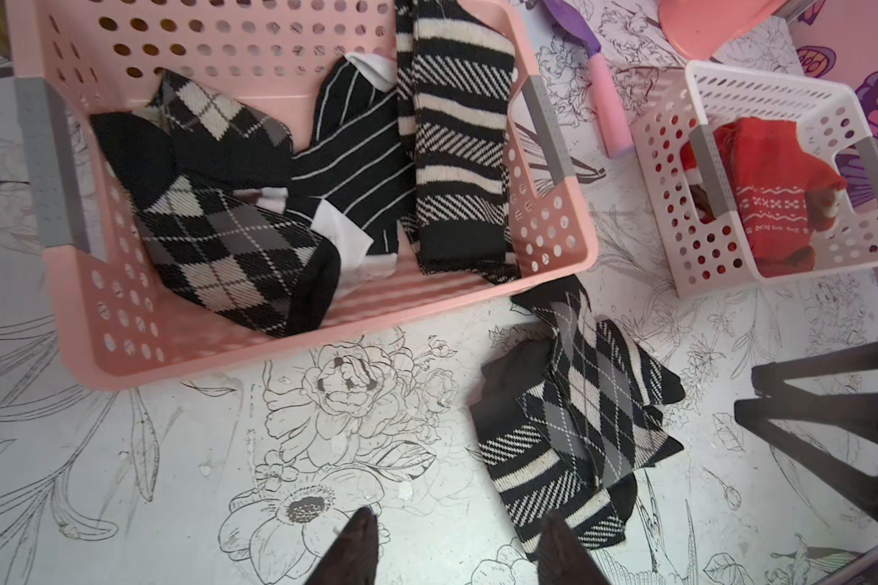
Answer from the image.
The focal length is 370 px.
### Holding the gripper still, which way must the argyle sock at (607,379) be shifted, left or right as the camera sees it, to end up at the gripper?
left

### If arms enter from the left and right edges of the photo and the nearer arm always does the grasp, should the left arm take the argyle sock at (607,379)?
no

